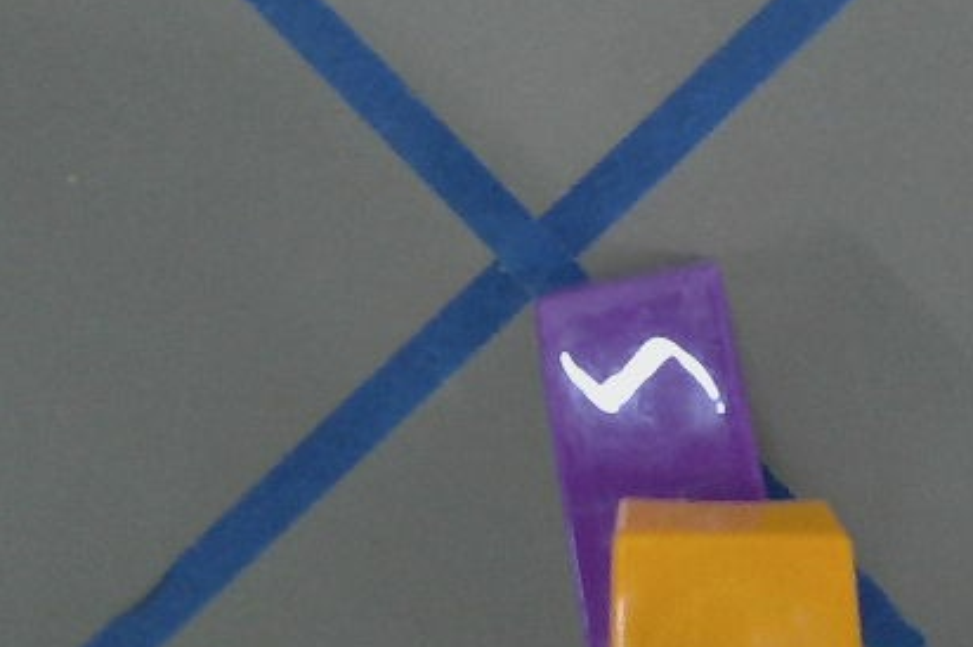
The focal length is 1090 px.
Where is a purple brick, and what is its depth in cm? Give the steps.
Location: (650, 421)
Opposite edges: (566, 502), (759, 470)
Span in pixels = √((759 - 566)² + (502 - 470)²) = 196 px
Physical span ≈ 3.2 cm
Distance = focal length · physical span / span in pixels = 1090 · 3.2 / 196 = 17.8 cm
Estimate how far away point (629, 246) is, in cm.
19.5
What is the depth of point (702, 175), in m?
0.20
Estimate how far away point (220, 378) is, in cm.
19.8
